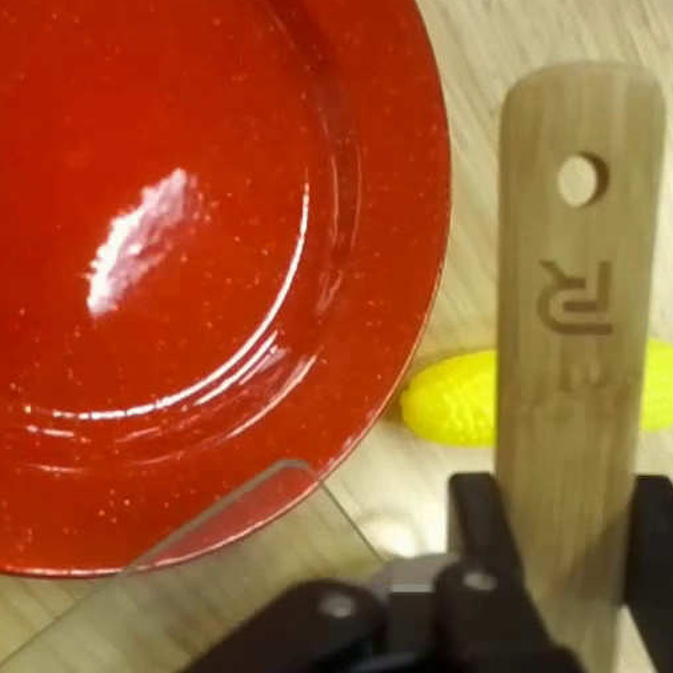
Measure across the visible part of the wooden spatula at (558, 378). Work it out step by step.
Real size ≈ 2.3 cm
Endpoints: (498, 375), (642, 383)
Apparent size = sqrt((642 - 498)^2 + (383 - 375)^2) = 144 px
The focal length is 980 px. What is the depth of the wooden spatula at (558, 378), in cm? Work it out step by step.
Distance from the camera = focal length * real size / apparent size = 980 * 2.3 / 144 = 15.7 cm
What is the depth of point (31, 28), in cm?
30.5
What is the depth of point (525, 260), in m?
0.149
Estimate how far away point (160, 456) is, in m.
0.343
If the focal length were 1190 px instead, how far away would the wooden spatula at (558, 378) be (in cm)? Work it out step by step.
Distance from the camera = focal length * real size / apparent size = 1190 * 2.3 / 144 = 19.0 cm
